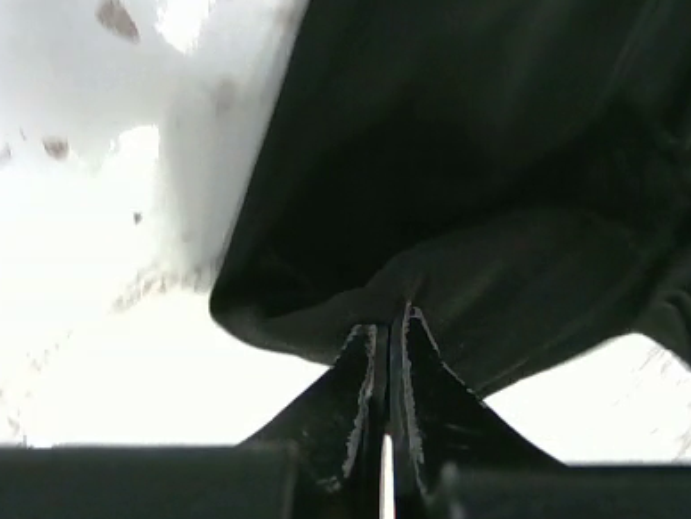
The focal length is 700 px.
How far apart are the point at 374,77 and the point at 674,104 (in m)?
0.126

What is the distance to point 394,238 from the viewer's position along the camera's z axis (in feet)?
0.746

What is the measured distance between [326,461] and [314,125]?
134 mm

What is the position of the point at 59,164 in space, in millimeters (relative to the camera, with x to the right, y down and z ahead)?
(-68, -23, 170)

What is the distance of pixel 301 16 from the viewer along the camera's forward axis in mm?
176

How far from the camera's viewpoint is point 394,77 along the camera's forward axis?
197 mm

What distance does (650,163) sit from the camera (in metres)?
0.250

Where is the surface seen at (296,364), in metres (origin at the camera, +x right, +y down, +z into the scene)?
(-0.016, 0.036, 0.241)

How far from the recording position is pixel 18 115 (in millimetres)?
160

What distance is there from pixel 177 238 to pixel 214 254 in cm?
1.3

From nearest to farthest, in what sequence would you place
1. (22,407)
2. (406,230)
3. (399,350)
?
1. (399,350)
2. (22,407)
3. (406,230)

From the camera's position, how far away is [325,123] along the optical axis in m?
0.195

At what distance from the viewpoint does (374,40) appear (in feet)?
0.617

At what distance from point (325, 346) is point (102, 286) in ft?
0.231

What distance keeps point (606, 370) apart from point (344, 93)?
0.220 metres

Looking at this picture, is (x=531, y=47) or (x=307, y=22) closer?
(x=307, y=22)

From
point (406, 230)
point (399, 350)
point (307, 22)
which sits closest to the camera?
point (399, 350)

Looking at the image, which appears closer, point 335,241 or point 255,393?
point 335,241

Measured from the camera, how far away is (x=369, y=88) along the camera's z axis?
0.641ft

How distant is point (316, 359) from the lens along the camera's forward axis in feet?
0.773

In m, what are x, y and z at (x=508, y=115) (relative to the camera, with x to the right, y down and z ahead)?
(0.053, -0.047, 0.221)

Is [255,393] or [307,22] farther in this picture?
[255,393]

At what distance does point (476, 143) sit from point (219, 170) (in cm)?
8.3
